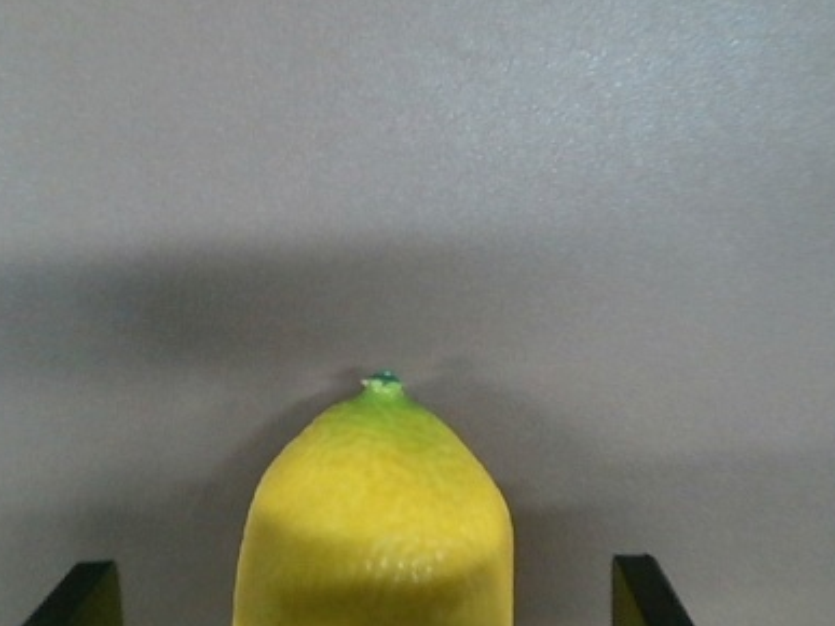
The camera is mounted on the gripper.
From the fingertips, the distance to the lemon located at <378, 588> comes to 0.009 metres.
